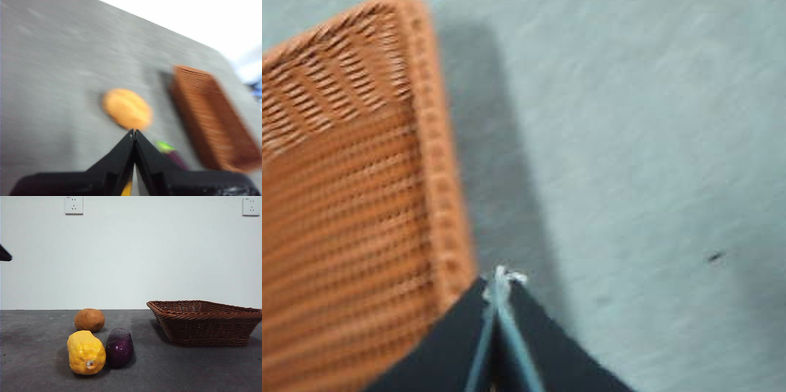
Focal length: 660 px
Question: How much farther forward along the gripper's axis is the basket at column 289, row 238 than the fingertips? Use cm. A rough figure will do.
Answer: approximately 22 centimeters

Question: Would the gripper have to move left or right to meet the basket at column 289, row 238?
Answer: left

